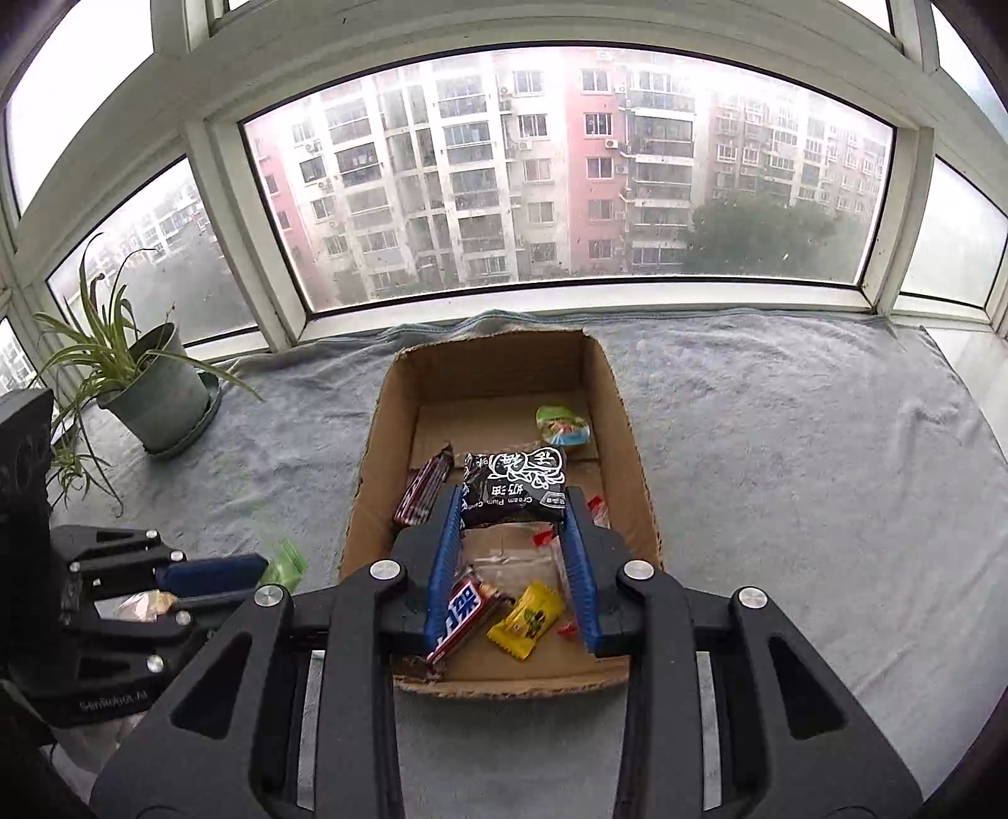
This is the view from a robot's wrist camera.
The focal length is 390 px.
From the black candy packet at x=509, y=487 to the cardboard box at x=470, y=394: what is the 3D move in camera-relative left/right, up/down and forward/back? In m, please. -> 0.033 m left; 0.033 m up; 0.234 m forward
Compared with 0.07 m, is the black candy packet at x=509, y=487 wider? -> no
